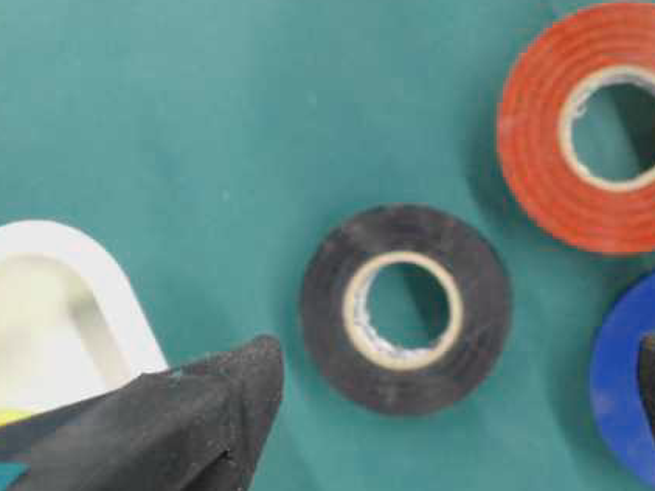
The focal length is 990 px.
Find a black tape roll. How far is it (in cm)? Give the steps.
Position in the image: (329, 314)
Endpoints: (405, 204), (405, 415)
Size in pixels = 415 - 204 = 211 px
Actual size ~ 6.7 cm
Distance = focal length * actual size / size in pixels = 990 * 6.7 / 211 = 31.4 cm
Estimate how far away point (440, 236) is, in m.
0.311
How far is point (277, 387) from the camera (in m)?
0.166
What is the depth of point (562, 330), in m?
0.326
